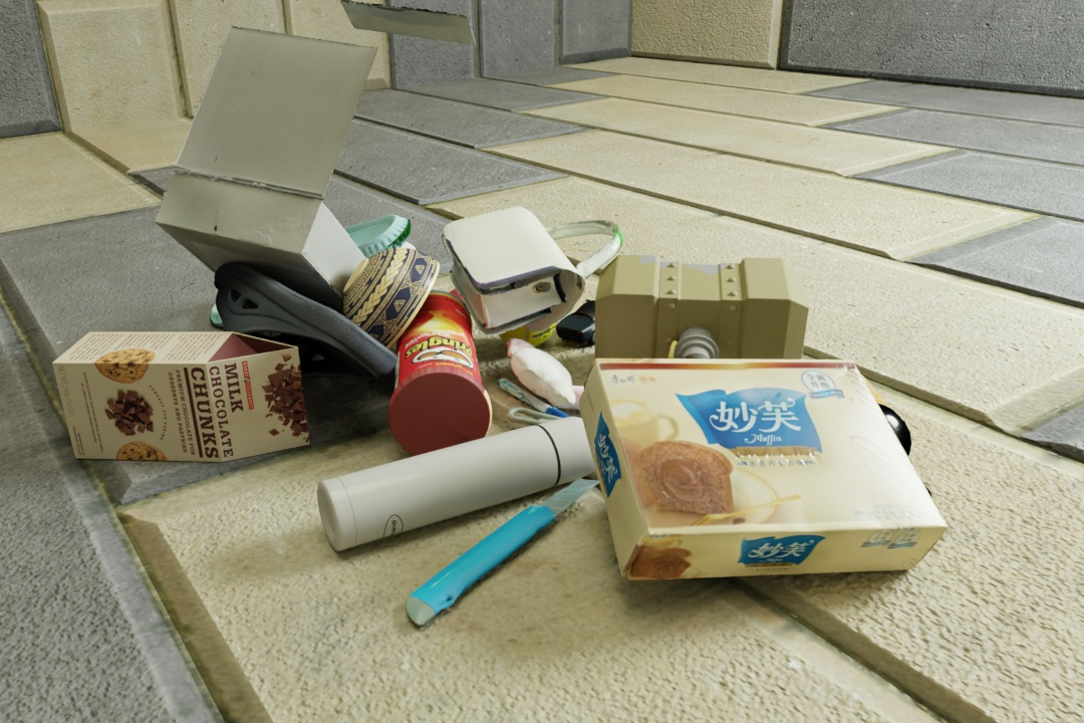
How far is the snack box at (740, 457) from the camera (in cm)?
63.9
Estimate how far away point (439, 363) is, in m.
0.817
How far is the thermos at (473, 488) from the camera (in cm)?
70.9
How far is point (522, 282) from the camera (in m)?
0.896
